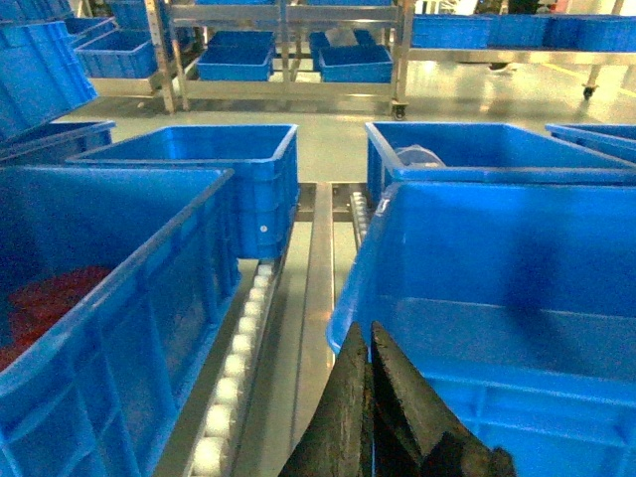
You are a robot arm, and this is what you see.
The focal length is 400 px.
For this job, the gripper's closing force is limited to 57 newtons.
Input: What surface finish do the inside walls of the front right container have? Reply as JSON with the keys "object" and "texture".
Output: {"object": "front right container", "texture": "smooth and plain"}
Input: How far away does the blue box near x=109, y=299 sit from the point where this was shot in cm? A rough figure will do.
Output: 25 centimeters.
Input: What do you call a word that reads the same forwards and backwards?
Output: A palindrome
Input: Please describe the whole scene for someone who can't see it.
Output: Several blue open-topped bins sit in rows on a rack with roller tracks and metal rails. The bin at the front left has something dark reddish in it, and a dark gripper pokes in from the bottom edge. More blue bins and metal posts can be seen further back.
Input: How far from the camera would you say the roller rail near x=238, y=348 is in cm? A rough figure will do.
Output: 46 centimeters.
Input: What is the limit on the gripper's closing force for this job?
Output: The closing force is limited to 57 newtons.
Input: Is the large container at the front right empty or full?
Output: Empty
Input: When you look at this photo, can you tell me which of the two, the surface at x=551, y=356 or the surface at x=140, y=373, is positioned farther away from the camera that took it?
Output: The surface at x=551, y=356.
